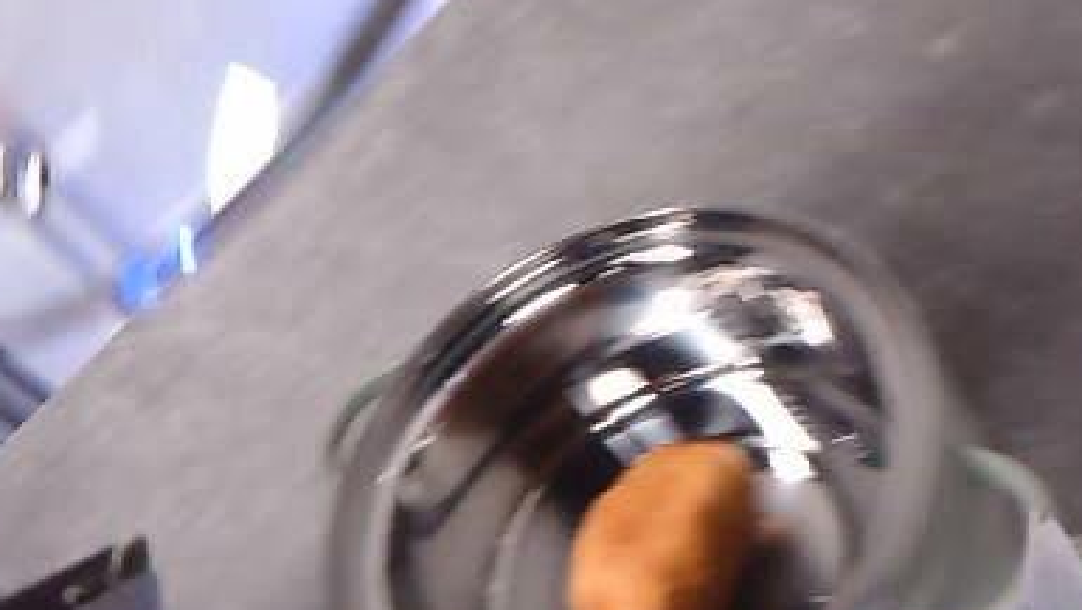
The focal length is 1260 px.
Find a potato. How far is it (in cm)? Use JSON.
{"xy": [661, 543], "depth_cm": 46.3}
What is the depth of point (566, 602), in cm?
53.8
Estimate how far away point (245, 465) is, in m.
0.75
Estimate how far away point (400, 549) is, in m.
0.50
